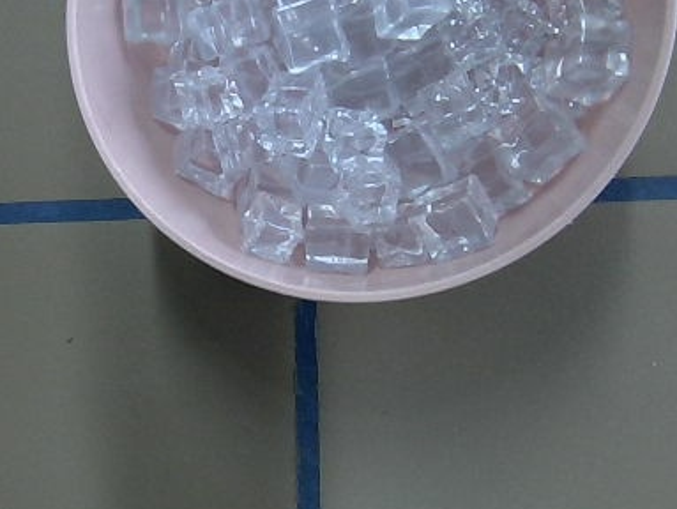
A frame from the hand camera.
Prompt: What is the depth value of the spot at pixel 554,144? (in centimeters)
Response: 30.3 cm

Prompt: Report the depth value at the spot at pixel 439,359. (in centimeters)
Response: 36.0 cm

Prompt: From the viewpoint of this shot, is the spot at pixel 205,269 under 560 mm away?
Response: yep

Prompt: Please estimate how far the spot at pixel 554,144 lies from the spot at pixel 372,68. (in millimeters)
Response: 72 mm

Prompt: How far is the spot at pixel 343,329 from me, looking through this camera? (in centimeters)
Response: 36.4 cm

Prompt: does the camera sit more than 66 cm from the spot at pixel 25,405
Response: nope

